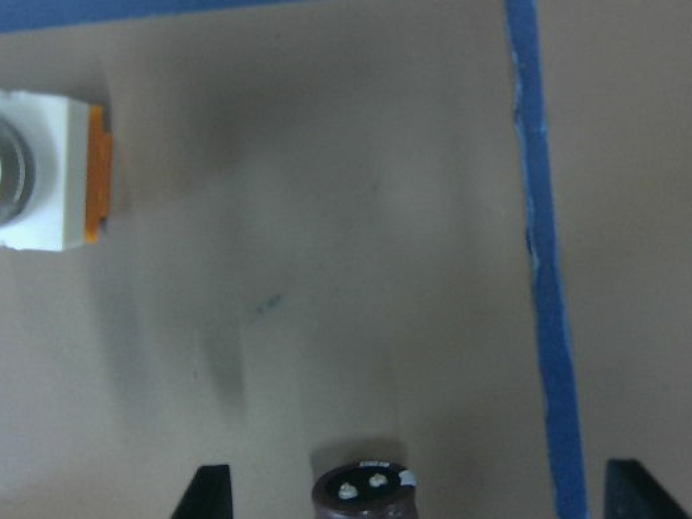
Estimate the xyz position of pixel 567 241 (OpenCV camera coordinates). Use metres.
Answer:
(0.068, -0.006, 0.186)

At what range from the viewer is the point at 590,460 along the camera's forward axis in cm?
19.5

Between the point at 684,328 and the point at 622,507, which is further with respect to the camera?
the point at 684,328

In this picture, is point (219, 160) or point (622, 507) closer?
point (622, 507)

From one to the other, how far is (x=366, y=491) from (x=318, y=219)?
0.261 feet

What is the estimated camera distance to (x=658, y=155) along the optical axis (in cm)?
18.3

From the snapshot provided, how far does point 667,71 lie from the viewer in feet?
0.59

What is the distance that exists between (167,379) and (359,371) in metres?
0.06

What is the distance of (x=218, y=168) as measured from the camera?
180 millimetres

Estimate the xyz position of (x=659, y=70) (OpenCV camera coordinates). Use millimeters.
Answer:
(95, -57, 180)

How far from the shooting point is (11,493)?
0.623 feet

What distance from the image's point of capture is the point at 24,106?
0.470ft

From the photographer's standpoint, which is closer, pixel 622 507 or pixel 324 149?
pixel 622 507

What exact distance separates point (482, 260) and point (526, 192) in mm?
25

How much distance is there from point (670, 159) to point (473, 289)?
0.07 m

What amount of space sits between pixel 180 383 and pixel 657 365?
0.490ft

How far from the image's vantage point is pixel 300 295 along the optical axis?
18.6 centimetres

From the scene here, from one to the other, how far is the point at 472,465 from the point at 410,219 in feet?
0.27

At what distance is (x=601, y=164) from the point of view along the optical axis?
18.3 centimetres

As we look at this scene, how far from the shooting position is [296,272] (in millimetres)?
185

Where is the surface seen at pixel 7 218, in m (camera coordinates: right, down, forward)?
(-0.075, -0.009, 0.138)
